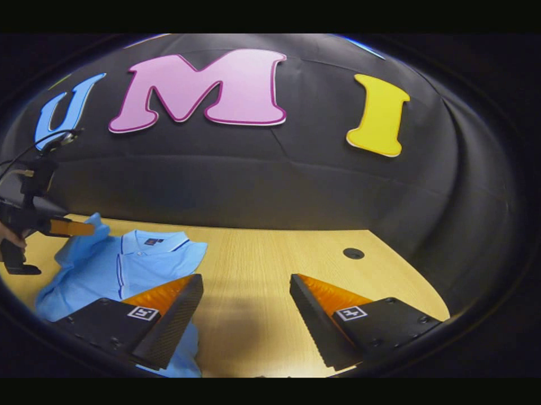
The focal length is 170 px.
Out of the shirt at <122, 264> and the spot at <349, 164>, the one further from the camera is the spot at <349, 164>.
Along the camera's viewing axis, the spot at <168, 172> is 33.1 cm out.
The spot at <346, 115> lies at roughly 29.0 cm from the camera.
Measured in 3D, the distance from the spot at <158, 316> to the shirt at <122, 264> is 27.9 cm.
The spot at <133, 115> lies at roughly 21.3 cm from the camera.
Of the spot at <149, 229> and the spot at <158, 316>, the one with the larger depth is the spot at <149, 229>.
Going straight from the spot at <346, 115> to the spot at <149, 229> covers 59.5 cm.
